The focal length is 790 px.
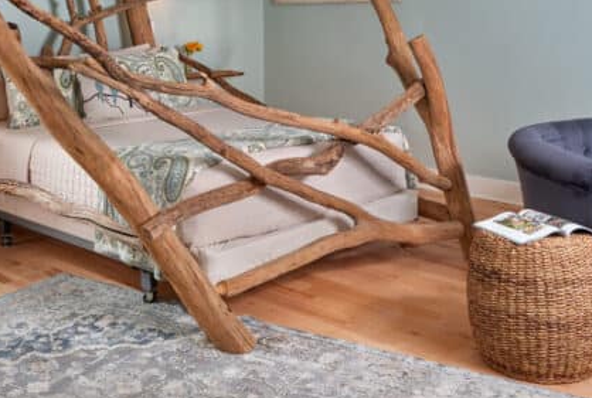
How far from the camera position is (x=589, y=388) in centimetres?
289

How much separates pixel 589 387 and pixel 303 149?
173 cm

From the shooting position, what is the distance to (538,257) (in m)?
2.85

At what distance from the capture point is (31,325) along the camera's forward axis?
3.41 metres

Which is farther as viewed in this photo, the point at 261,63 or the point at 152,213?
the point at 261,63

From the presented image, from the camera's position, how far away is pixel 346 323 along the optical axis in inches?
136

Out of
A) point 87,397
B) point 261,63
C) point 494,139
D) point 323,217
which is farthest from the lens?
point 261,63

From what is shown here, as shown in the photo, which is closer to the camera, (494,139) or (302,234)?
(302,234)

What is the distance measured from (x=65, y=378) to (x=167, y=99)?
251cm

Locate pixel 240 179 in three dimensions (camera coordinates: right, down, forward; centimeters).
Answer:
(-25, -9, 360)

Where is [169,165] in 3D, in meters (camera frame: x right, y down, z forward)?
(-0.57, -0.15, 3.56)

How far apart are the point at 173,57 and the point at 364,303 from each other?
7.89 feet

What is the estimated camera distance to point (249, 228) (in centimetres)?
368

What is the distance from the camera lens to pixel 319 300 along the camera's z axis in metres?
3.73

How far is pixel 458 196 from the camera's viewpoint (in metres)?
4.22

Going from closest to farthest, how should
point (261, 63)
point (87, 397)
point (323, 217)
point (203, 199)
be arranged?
point (87, 397)
point (203, 199)
point (323, 217)
point (261, 63)

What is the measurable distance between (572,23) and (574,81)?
372 millimetres

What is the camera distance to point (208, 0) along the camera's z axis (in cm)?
647

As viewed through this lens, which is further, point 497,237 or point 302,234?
point 302,234

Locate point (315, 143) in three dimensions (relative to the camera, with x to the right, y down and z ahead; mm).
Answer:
(97, -282, 4030)

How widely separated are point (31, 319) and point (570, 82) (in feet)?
11.9

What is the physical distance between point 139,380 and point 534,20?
12.1 feet

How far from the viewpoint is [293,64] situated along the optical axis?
22.1 feet
